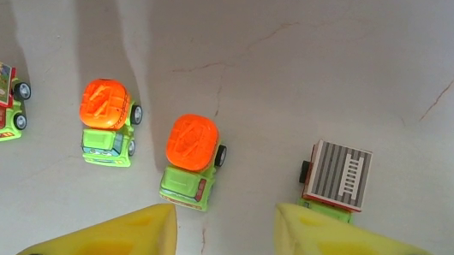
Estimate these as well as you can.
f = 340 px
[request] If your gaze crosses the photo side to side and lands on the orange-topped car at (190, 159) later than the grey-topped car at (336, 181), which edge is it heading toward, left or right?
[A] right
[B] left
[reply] B
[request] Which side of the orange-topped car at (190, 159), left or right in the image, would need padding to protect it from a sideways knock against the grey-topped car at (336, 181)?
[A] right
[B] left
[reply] A
